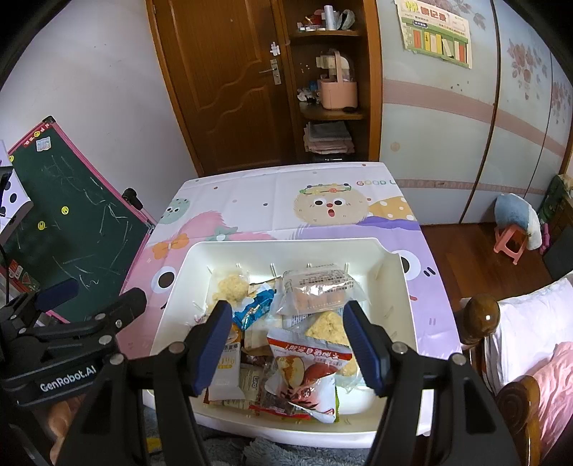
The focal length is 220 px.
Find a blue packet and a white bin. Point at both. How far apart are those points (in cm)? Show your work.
Blue packet: pixel (259, 306), depth ≈ 28.8 cm
White bin: pixel (376, 269), depth ≈ 32.7 cm
Offset in the image plane ≈ 18.5 cm
Depth offset = 32.7 − 28.8 = 3.9 cm
Distance = √(offset in the image plane² + depth offset²) = √(18.5² + 3.9²) = 18.9 cm
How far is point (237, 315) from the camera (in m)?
0.28
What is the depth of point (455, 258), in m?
1.08
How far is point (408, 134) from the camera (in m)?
0.83
